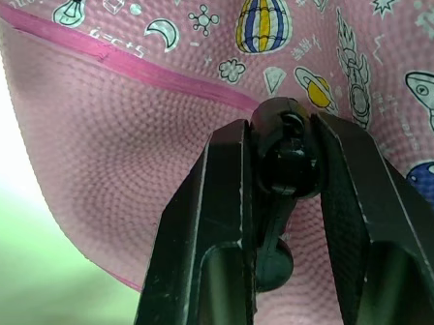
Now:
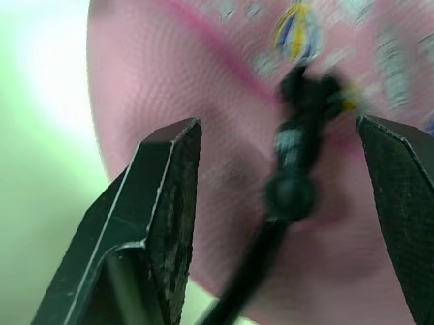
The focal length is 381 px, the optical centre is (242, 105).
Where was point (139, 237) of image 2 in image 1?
on the gripper
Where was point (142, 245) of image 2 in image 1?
on the gripper
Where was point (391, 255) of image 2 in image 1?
on the gripper
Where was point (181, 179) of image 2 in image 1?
on the gripper
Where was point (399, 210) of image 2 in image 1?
on the gripper
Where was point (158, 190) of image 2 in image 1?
on the gripper
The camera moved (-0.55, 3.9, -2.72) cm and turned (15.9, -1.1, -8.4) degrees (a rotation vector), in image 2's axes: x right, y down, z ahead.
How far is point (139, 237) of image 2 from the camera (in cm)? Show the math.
Same point in image 1: it moves with the camera, so can't triangulate
Estimated depth ~ 5.8 cm
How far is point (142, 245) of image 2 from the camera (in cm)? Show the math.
Same point in image 1: it moves with the camera, so can't triangulate
Estimated depth ~ 5.7 cm
